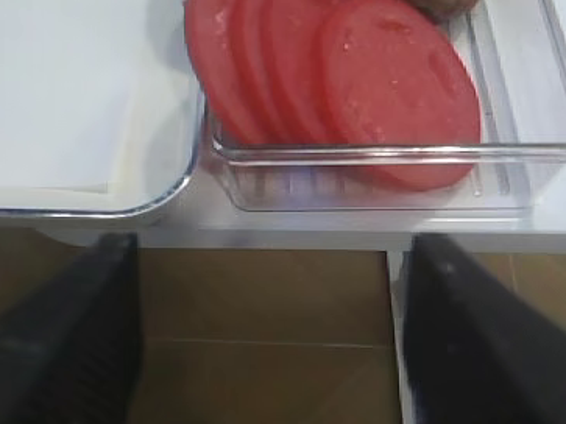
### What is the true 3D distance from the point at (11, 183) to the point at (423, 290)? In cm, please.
Around 23.4 centimetres.

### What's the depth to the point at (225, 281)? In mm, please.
Estimated at 1199 millimetres.

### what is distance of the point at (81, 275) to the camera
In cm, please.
Its depth is about 10.1 centimetres.

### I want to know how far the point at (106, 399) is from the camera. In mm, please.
Depth: 105 millimetres.

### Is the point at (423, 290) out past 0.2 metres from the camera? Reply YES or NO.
NO

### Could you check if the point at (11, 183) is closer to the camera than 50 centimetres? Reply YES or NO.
YES

